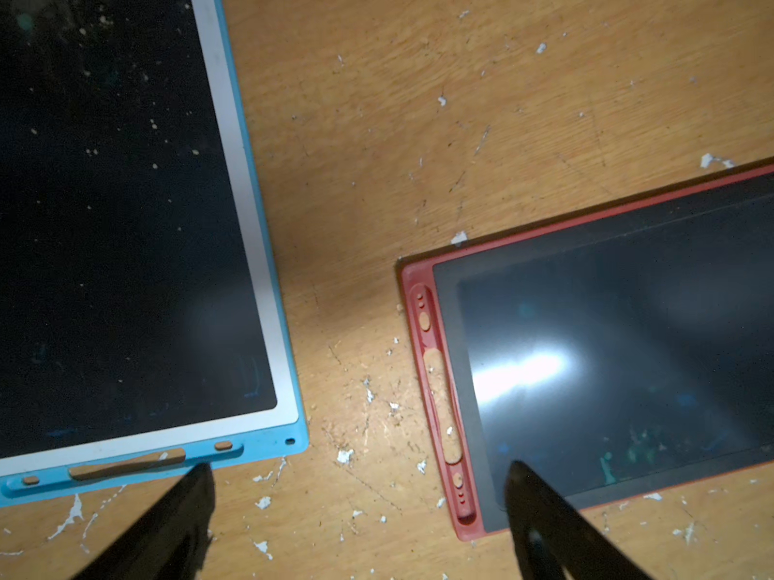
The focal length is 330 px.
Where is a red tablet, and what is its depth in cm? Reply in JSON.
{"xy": [610, 331], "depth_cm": 15.4}
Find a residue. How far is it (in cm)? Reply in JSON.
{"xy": [78, 504], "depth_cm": 16.8}
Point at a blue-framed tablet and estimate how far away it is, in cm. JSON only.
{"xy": [81, 321], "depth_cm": 14.8}
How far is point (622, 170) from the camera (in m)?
0.145
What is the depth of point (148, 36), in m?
0.129
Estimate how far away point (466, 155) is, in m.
0.142
